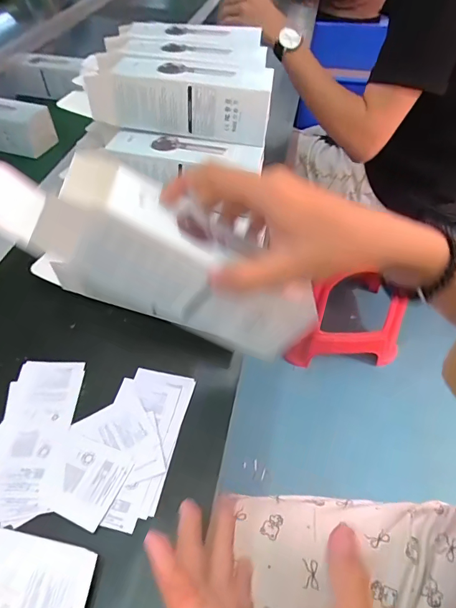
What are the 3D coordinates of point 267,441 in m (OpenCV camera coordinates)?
(0.136, 0.475, 1.387)

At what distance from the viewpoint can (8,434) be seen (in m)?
0.341

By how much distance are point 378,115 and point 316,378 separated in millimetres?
849

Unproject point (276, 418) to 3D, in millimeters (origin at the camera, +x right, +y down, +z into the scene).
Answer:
(163, 385, 1357)

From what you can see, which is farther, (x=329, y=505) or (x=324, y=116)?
(x=324, y=116)

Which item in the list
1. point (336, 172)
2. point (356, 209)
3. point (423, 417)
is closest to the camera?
point (356, 209)

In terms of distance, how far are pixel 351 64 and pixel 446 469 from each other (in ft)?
4.616

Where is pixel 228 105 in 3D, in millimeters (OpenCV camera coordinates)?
(0, -201, 407)

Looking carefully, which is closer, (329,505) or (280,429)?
(329,505)

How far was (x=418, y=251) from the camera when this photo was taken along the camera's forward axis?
27.0 cm

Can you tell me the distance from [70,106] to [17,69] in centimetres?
46.6

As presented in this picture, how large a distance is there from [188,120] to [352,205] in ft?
0.785

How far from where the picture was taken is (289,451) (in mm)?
1370

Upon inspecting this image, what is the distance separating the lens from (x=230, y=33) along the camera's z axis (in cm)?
49.4

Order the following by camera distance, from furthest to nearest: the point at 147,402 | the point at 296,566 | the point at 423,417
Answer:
the point at 423,417 → the point at 296,566 → the point at 147,402

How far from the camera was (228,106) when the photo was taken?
1.337 feet

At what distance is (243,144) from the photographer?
435mm

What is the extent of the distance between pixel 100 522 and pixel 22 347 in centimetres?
18.8

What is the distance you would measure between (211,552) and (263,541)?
0.639 feet

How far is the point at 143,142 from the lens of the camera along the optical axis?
428 millimetres

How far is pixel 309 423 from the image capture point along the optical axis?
4.457ft

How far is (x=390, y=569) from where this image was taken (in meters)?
0.394

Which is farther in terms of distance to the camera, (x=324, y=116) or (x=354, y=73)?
(x=354, y=73)
